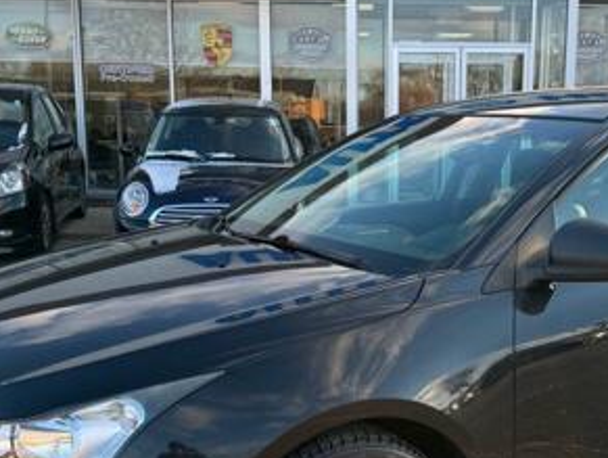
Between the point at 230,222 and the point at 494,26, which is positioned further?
the point at 494,26

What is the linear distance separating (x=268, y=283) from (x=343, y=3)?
1227 centimetres

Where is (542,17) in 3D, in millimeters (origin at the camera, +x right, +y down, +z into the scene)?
(3105, -2744, 12909)

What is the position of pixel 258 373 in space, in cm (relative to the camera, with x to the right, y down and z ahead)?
(-11, 36, 244)

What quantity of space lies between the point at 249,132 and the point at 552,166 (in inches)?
275

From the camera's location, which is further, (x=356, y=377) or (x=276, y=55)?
(x=276, y=55)

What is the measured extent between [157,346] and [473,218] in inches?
42.4

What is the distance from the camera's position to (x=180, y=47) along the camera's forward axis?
49.0 feet

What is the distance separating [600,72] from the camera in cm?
1504

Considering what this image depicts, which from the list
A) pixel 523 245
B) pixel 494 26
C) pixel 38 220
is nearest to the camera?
pixel 523 245

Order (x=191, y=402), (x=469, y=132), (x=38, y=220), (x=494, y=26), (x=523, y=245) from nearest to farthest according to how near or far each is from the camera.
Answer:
(x=191, y=402)
(x=523, y=245)
(x=469, y=132)
(x=38, y=220)
(x=494, y=26)

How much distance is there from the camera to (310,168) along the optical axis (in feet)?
13.3

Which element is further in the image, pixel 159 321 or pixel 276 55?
pixel 276 55

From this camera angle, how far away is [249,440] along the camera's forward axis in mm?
2368

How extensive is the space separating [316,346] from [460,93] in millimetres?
11349

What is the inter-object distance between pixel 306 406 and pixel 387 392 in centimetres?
24

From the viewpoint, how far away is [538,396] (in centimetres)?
280

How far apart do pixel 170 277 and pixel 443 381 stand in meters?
0.93

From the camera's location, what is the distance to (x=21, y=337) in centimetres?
268

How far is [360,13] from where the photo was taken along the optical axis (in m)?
13.2

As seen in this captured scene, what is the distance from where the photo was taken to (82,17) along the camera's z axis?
1493 cm

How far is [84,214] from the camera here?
12.6m

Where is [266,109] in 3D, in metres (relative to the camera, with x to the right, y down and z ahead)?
(-0.37, -1.19, 10.21)
